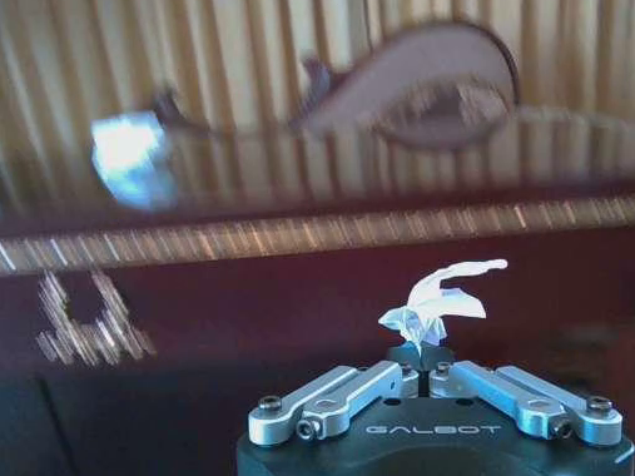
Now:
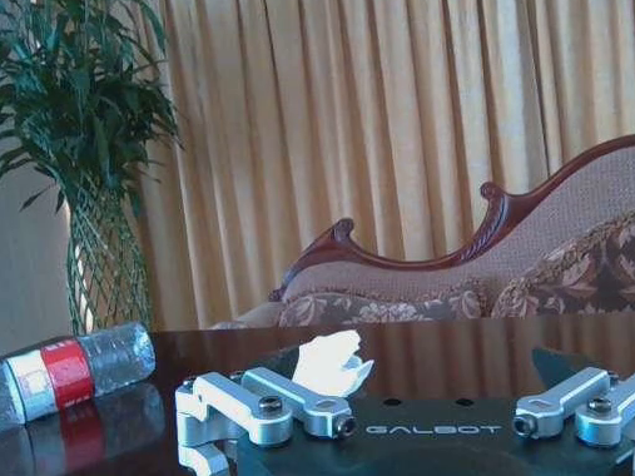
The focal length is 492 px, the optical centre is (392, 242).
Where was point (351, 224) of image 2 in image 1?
[175, 88]
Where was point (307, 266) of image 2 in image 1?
hidden
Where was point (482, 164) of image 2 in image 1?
[308, 39]
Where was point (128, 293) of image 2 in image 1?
out of view
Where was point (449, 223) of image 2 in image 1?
[277, 98]
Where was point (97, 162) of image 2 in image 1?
out of view
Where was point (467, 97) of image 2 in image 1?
out of view
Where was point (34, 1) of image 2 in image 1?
out of view
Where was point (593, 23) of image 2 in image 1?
out of view
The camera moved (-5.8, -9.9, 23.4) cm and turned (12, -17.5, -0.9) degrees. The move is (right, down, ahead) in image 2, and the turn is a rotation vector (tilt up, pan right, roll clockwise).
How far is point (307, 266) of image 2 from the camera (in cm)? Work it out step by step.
Same point in image 1: hidden, so can't triangulate
Estimated depth: about 192.0 cm
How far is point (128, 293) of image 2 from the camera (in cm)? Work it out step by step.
Same point in image 1: out of view, so can't triangulate
Estimated depth: about 204.2 cm
